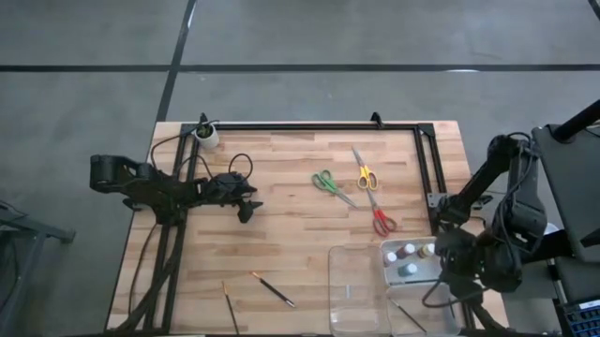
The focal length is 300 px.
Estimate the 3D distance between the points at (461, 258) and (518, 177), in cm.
19.9
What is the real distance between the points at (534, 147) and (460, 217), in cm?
31.3
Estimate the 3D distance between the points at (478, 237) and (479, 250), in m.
0.03
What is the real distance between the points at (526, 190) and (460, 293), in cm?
23.7
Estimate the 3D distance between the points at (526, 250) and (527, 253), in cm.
0.5
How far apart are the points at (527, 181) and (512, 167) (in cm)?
5.4
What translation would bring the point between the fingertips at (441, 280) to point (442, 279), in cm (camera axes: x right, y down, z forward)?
-0.4, -0.7, -1.4
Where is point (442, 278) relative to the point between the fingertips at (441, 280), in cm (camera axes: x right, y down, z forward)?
-0.6, -1.1, -1.7
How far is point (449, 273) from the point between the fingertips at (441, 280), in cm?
8.2
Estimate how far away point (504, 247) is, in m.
0.55
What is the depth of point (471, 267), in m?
0.63
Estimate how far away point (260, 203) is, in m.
1.04
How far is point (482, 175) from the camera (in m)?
0.79
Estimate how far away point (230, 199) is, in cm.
96.8
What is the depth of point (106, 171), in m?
0.68
